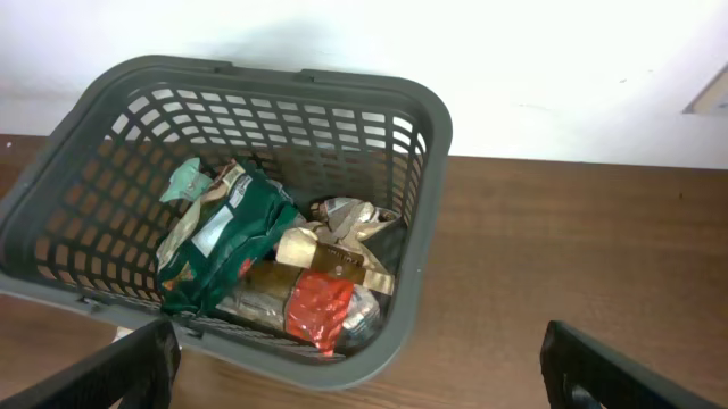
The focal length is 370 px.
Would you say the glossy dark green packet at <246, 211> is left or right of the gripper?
Left.
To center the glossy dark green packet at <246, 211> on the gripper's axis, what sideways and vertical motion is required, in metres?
0.141 m to the left; 0.124 m down.
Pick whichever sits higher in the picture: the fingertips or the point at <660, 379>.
The fingertips.
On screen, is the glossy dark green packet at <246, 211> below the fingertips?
No.
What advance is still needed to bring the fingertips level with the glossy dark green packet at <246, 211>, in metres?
0.330 m.
